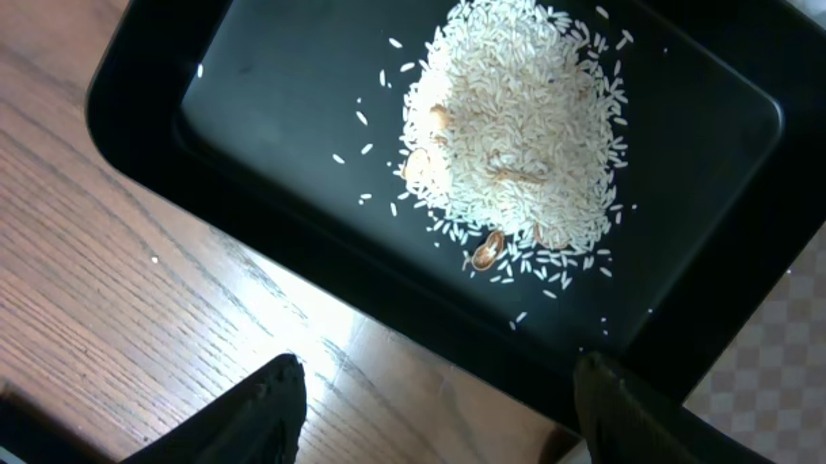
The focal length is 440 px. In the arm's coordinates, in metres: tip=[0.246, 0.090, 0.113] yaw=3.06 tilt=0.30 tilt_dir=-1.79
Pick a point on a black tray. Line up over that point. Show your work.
Black tray: at (749, 125)
Where the gripper would land: (425, 250)
Gap right in the picture ~ 0.153 m
Gap up in the picture ~ 0.063 m
Picture right, in the arm's axes = (cos(yaw), sin(yaw)) = (cos(3.06), sin(3.06)) = (-0.997, 0.082)
Picture up, in the arm's axes = (-sin(yaw), cos(yaw)) = (-0.082, -0.997)
Move = gap right * picture right + gap up * picture up = 0.153 * (-0.997, 0.082) + 0.063 * (-0.082, -0.997) = (-0.158, -0.050) m
Target = tip + move = (0.246, 0.090) + (-0.158, -0.050) = (0.088, 0.040) m
Distance to move = sqrt((-0.158)**2 + (-0.050)**2) = 0.166 m
Lined up before the move (within 0.02 m)? 0.166 >= 0.02, so no
